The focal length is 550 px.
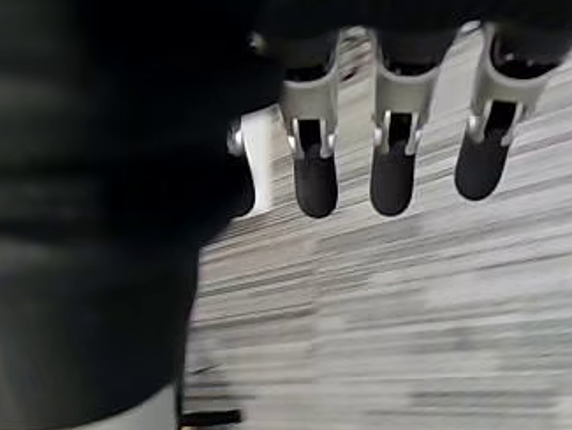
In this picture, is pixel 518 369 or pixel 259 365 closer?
pixel 518 369

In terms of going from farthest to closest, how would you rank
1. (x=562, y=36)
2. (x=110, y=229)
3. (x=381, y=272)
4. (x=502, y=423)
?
(x=381, y=272), (x=502, y=423), (x=562, y=36), (x=110, y=229)

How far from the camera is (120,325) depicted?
0.192ft

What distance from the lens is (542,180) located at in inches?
25.11

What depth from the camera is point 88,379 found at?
0.191 ft

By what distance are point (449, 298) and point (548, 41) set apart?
60.6cm

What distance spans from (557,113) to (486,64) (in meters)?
0.573

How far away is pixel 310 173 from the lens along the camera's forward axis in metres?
0.172

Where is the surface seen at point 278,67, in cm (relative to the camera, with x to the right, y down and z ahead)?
(-0.1, -1.7, 7.1)

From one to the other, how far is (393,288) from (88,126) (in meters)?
0.708

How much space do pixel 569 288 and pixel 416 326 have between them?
18.5cm

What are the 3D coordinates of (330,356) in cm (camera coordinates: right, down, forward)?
(6.5, 20.4, 77.7)

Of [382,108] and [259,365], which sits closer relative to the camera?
[382,108]

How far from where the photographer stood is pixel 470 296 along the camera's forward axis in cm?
65.7

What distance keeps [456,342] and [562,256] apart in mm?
151

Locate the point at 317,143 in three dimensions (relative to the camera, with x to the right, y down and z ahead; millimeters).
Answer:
(9, -19, 160)

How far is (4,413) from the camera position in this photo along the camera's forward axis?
0.058 metres

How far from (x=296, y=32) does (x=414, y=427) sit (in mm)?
676

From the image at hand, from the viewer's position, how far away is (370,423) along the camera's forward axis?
708 mm

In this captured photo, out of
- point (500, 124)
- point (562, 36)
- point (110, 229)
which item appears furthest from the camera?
point (500, 124)

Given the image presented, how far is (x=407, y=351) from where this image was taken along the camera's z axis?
27.39 inches

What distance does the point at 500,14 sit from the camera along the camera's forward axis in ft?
0.250

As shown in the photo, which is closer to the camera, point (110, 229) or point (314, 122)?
point (110, 229)
